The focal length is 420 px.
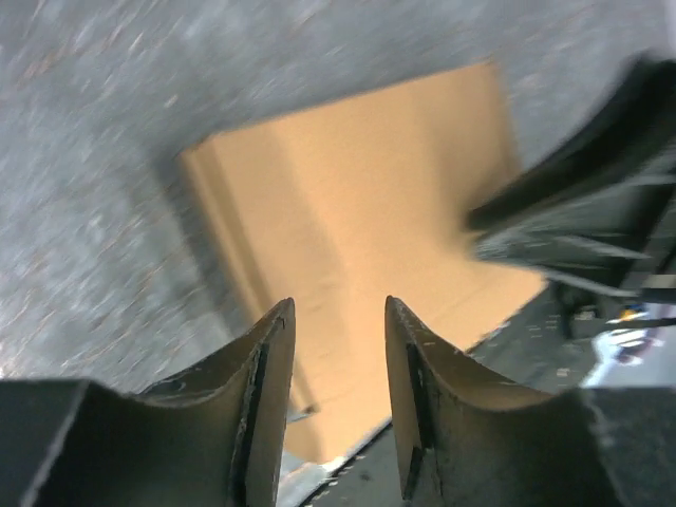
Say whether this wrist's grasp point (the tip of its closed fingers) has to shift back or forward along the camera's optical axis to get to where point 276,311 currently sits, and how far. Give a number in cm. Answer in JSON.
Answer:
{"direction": "back", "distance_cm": 2.0}

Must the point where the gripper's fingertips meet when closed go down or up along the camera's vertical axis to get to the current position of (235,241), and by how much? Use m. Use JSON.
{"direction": "up", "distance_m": 0.025}

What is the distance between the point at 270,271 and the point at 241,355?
0.304 feet

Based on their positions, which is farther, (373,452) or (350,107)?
(373,452)

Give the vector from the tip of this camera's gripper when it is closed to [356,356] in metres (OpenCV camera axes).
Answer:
(0.008, 0.032, 0.060)

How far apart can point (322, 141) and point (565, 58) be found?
0.960 feet

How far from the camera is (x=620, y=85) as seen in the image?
0.672ft

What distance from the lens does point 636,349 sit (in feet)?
1.43

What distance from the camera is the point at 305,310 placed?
193 mm

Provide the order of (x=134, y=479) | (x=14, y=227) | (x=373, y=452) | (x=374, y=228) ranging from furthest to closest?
(x=373, y=452) → (x=374, y=228) → (x=14, y=227) → (x=134, y=479)

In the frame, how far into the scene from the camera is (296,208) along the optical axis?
0.19 metres

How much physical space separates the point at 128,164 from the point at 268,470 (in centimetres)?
14.8

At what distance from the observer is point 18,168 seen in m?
0.16

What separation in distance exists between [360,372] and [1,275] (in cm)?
15.9

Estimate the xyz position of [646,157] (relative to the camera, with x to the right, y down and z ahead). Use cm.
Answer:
(12.8, -4.1, 17.3)

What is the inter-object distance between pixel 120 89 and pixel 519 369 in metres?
0.33

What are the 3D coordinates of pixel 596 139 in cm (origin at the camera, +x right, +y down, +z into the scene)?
(12.9, -5.9, 21.1)

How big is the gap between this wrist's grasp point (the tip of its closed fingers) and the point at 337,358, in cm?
6.2

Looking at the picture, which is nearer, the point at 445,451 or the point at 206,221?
the point at 445,451

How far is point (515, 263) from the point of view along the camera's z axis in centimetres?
22.7

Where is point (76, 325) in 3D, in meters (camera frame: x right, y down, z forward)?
(-0.113, 0.030, 0.172)

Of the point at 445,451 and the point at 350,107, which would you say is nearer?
the point at 445,451

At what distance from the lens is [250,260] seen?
0.18m

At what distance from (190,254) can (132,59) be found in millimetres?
90

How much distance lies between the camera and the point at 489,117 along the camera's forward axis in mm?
262

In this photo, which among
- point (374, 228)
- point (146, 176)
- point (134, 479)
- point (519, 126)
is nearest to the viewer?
point (134, 479)

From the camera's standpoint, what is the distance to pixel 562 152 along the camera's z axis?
8.70 inches
